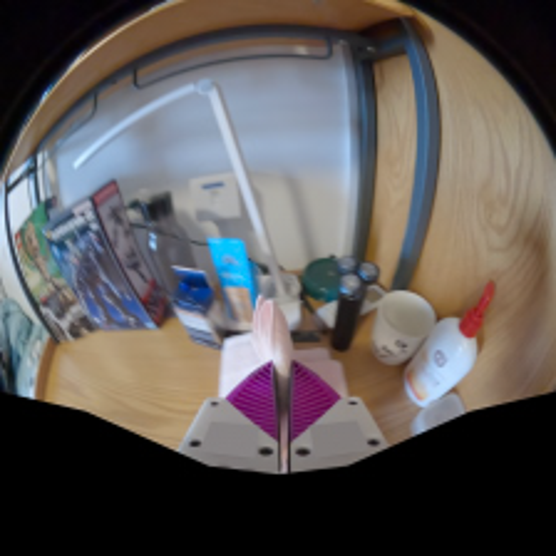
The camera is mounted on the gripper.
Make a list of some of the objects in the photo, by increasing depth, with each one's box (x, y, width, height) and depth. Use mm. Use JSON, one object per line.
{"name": "white glue bottle", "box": [405, 280, 89, 127], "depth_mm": 182}
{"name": "book", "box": [92, 181, 74, 144], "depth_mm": 247}
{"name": "black cylindrical bottle", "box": [357, 263, 23, 25], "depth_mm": 248}
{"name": "black cylindrical bottle", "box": [330, 273, 35, 77], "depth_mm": 250}
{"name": "black cylindrical bottle", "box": [338, 256, 19, 20], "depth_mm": 264}
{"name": "white mug", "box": [372, 290, 65, 75], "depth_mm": 305}
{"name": "white desk lamp", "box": [72, 79, 228, 251], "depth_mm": 405}
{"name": "green round container", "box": [300, 258, 40, 45], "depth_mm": 441}

